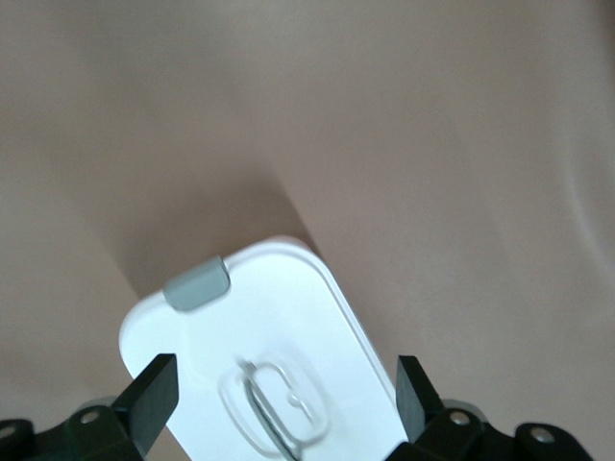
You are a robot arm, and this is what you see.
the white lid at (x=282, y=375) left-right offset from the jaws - 2 cm left
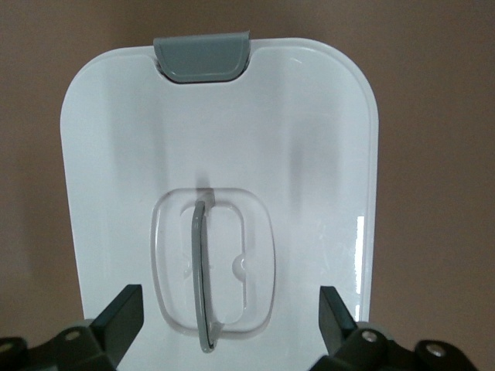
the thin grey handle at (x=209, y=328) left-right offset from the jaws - 2 cm left
